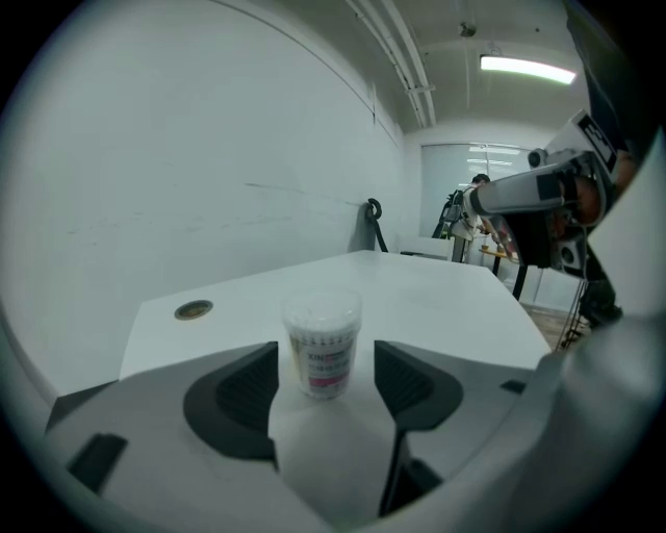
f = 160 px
Query: distance from camera to the container at 324,345? (in centimeters) No need to be exact.
Result: ~9 cm.
Query: Which lies at the greater depth: pixel 412,195 or pixel 226,257?
Result: Pixel 412,195.
Query: What's the z-distance of pixel 418,318 from the camera? (in centimeters) No need to be exact.
Result: ~21 cm.
Query: Taking 100 cm as the threshold, is pixel 262,232 beyond it from the camera? Reply YES or NO.
Result: NO.
Query: How much distance separates the camera from pixel 346,187? (in centimeters) No need to be exact.
Result: ~107 cm.
Query: Pixel 356,125 is how far from the camera? (in centimeters) No need to be exact.
Result: ~104 cm.
